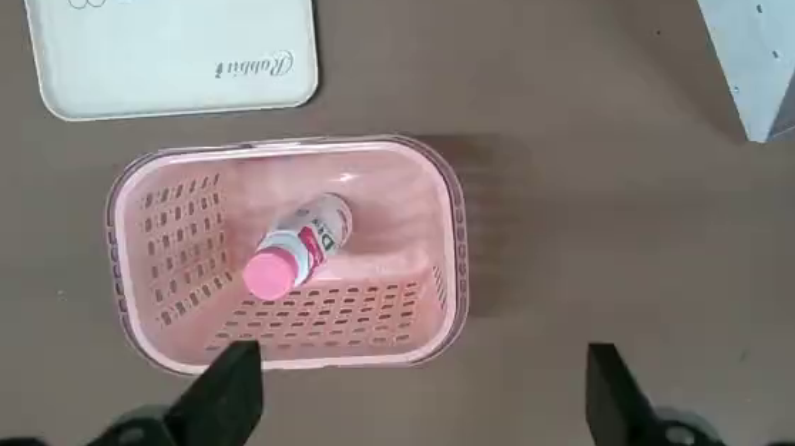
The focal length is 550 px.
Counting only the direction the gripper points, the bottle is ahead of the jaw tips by 293 mm.
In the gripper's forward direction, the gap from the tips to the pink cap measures 268 mm.
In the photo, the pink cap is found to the left of the gripper.
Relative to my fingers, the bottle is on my left.
